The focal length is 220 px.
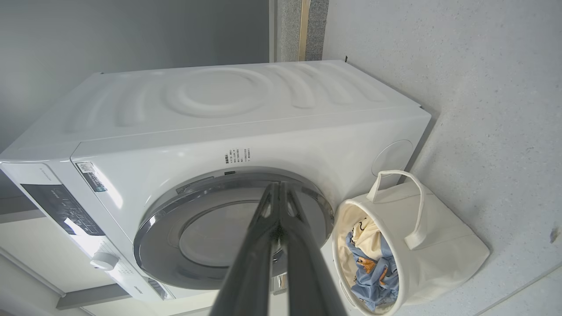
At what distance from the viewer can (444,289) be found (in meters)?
0.468

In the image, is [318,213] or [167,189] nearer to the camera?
[167,189]

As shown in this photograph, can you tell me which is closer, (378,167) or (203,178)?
(203,178)

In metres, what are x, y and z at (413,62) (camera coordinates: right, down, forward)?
(0.353, -0.296, 0.552)

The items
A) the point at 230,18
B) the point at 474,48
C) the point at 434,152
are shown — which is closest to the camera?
the point at 474,48

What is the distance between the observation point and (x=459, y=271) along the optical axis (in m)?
0.435

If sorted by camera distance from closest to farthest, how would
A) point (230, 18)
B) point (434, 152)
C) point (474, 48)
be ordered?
point (474, 48)
point (434, 152)
point (230, 18)

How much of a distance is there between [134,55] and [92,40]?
0.187 m

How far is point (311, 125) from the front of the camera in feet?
1.445

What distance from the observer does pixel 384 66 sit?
0.651 meters

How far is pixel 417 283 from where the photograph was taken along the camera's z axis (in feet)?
1.363

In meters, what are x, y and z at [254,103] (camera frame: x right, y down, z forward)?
(-0.055, -0.160, 0.479)

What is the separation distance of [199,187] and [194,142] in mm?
84

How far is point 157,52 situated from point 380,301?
4.766ft

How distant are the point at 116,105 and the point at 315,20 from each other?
843mm

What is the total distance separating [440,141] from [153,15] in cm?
134.5

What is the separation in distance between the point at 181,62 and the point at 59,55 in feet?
1.905

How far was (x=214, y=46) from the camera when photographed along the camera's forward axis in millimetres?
1193

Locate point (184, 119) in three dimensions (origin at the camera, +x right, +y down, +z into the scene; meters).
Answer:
(-0.192, -0.114, 0.436)

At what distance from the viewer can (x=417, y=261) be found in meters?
0.403

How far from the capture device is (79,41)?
3.323 ft

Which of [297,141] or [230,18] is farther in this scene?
[230,18]

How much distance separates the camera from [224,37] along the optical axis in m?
1.177
